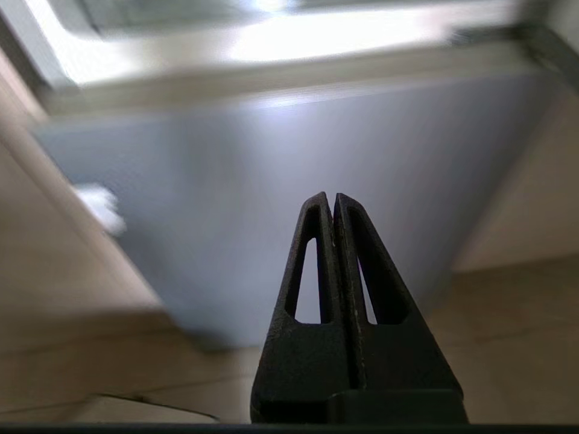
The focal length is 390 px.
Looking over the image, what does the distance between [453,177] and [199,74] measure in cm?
37.4

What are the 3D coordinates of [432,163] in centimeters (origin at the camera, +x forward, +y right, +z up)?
(53.0, 19.5, 7.4)

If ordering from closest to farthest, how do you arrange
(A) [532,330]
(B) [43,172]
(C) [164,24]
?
(C) [164,24], (B) [43,172], (A) [532,330]

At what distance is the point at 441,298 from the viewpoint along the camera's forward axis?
42.62 inches

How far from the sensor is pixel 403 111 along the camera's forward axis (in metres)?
0.453

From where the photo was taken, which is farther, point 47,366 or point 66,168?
point 47,366

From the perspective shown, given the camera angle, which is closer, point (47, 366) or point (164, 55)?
point (164, 55)

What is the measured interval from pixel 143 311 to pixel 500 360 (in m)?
0.899

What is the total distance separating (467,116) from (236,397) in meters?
0.828

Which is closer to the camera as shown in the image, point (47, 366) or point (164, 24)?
point (164, 24)

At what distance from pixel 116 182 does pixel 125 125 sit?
0.090m

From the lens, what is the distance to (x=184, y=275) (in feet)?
2.178

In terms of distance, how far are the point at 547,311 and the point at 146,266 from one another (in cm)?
103.2

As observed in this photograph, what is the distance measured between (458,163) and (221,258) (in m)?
0.387

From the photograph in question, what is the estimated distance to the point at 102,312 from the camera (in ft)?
2.999

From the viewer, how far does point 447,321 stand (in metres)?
1.044

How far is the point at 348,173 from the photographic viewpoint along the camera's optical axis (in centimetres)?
52.0

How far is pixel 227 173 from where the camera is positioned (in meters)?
0.487

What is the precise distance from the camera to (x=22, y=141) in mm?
511

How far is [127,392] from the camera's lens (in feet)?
3.265

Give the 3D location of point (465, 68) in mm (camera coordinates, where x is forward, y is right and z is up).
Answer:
(435, 199, 167)

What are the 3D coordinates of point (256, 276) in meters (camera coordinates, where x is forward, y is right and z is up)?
(0.699, -0.059, -0.106)

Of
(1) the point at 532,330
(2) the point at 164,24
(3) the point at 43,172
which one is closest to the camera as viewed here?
(2) the point at 164,24
